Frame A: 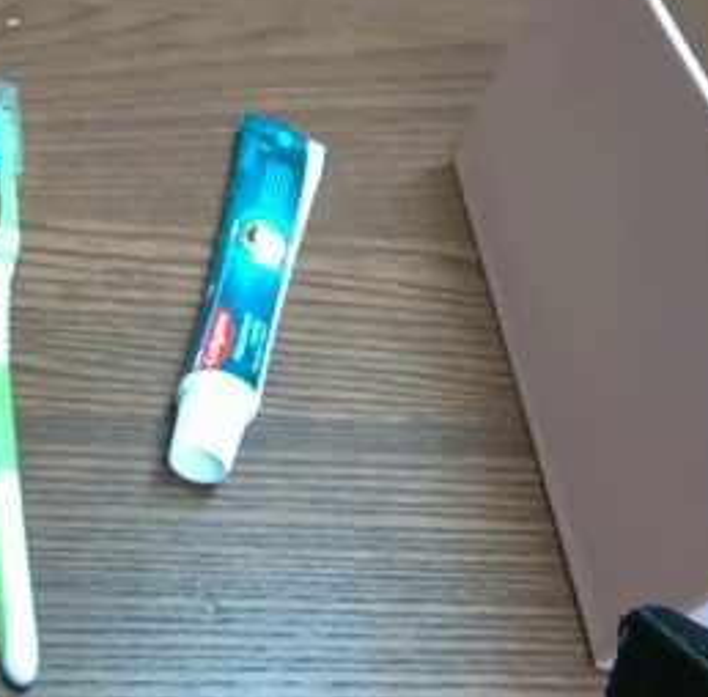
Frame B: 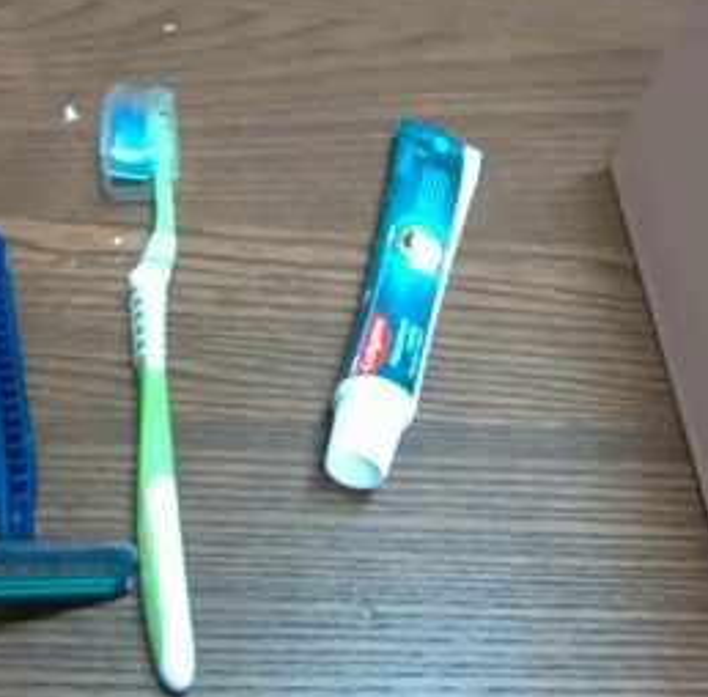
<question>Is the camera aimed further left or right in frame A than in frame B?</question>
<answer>right</answer>
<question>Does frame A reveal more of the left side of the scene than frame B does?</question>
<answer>no</answer>
